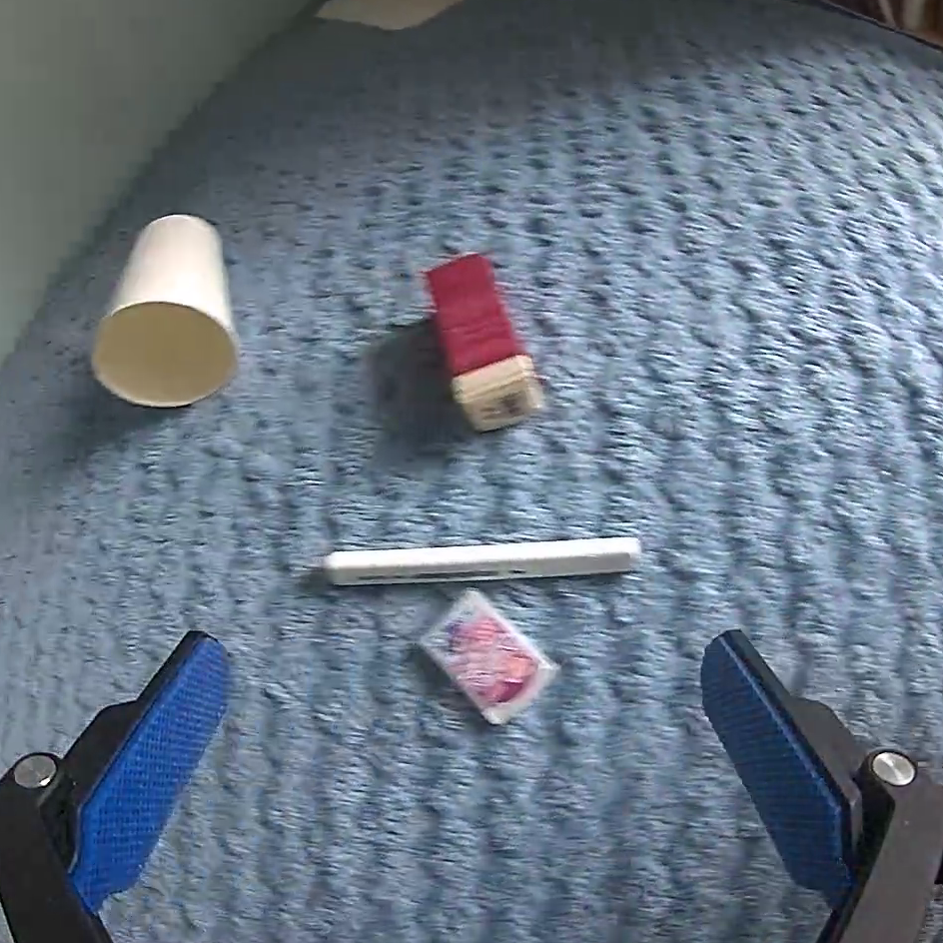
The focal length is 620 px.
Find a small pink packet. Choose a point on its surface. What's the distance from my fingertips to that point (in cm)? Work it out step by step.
Where the fingertips would meet: at (464, 642), depth: about 13.1 cm
Small pink packet: at (475, 643), depth: about 21.7 cm
Ahead = object depth - fingertip depth = 21.7 - 13.1 = 8.6 cm
Right of the fingertips: about 0.4 cm
Down from the fingertips: about 2.3 cm
Total distance = sqrt(ahead^2 + right^2 + down^2) = sqrt(8.6^2 + 0.4^2 + 2.3^2) = 8.9 cm
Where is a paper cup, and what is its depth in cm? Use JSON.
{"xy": [165, 333], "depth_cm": 25.5}
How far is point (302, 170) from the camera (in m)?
0.347
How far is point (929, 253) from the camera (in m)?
0.232
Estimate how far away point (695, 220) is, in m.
0.265
